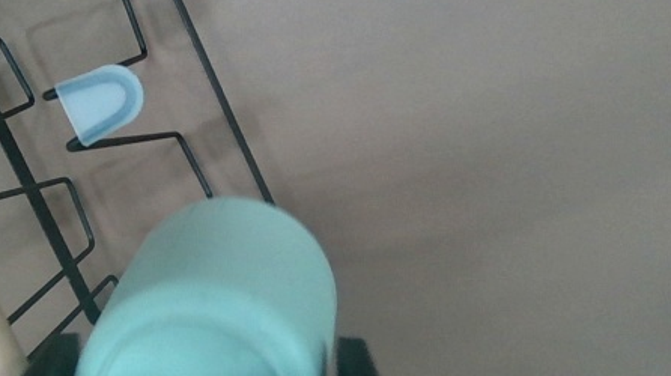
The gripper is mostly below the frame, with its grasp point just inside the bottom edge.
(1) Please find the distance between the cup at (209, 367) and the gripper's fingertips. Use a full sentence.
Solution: The cup at (209, 367) lies roughly 1.3 inches from the fingertips.
